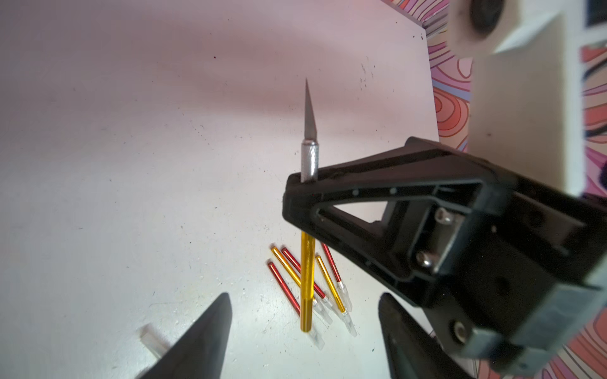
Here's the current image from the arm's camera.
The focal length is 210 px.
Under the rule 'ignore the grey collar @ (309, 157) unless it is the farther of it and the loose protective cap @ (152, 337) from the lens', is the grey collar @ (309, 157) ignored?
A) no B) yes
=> B)
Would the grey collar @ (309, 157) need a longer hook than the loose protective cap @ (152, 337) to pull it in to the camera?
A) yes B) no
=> B)
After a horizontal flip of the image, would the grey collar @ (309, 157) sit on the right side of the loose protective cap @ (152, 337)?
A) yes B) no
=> B)
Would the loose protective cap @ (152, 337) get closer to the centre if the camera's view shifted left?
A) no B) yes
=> B)
